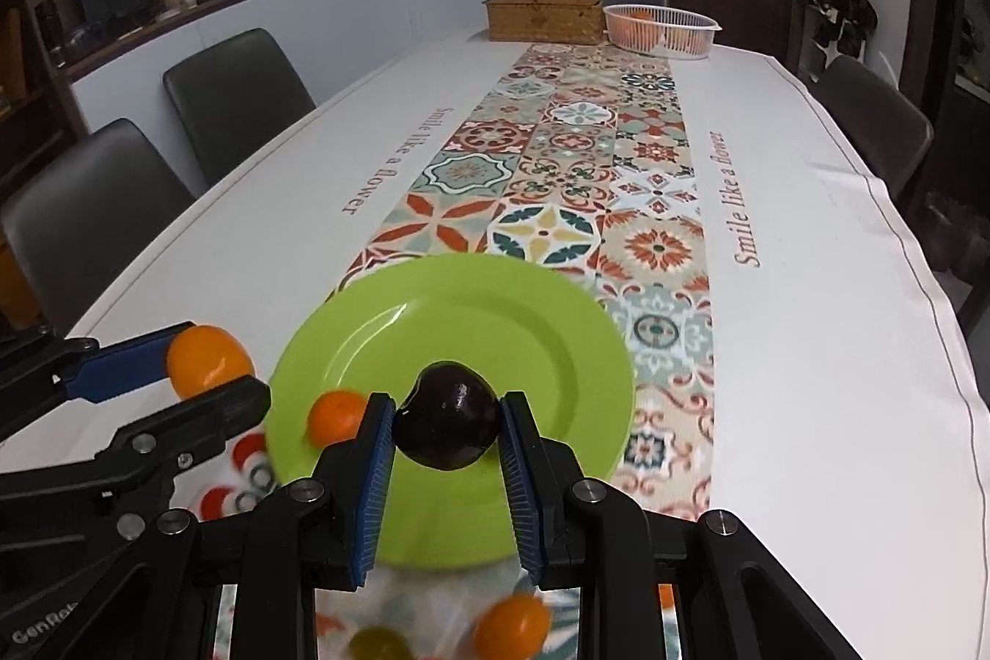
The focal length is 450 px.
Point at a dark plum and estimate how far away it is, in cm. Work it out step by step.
Location: (449, 416)
Endpoints: (408, 396), (493, 444)
Apparent size = sqrt((493 - 408)**2 + (444 - 396)**2) = 98 px
Physical size ~ 2.5 cm
Distance = focal length * physical size / apparent size = 450 * 2.5 / 98 = 11.5 cm
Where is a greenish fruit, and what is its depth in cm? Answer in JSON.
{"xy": [378, 650], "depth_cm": 14.8}
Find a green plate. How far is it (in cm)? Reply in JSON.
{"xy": [513, 336], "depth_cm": 29.2}
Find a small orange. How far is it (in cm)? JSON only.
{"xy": [334, 416], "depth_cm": 22.7}
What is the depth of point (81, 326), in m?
0.37
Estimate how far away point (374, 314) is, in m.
0.31
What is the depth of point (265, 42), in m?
1.03
